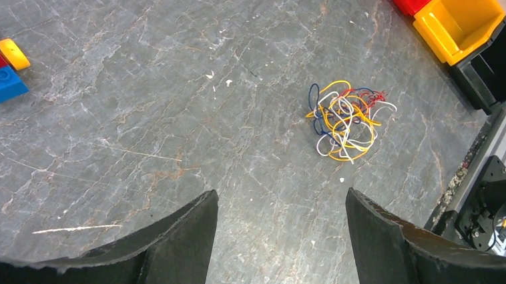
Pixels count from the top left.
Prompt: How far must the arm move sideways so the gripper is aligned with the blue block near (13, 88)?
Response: left 234 millimeters

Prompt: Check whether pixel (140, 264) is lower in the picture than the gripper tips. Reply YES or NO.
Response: YES

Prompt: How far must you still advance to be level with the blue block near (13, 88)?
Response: roughly 127 millimeters

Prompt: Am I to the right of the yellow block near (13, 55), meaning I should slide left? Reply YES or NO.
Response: YES

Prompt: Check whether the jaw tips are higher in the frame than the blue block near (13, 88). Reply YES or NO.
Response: NO

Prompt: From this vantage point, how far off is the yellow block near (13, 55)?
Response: roughly 266 millimeters

